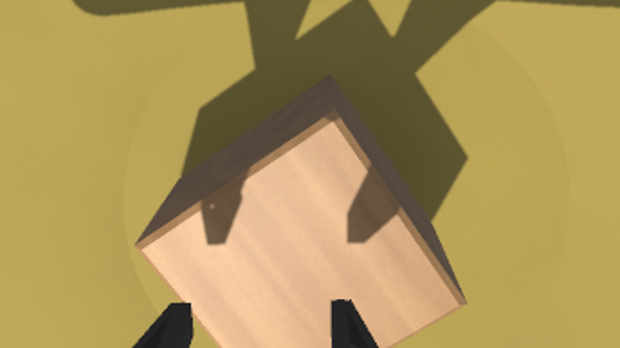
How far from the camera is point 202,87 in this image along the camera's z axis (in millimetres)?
181

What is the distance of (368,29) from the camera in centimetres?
17.6

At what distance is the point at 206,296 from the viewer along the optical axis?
0.467ft

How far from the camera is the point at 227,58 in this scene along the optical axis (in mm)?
179

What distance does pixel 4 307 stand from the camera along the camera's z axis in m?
0.189

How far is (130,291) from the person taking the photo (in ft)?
0.646

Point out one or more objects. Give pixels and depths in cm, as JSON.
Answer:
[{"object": "plate", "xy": [480, 87], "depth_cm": 18.0}, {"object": "cube", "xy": [300, 246], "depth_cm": 13.9}]
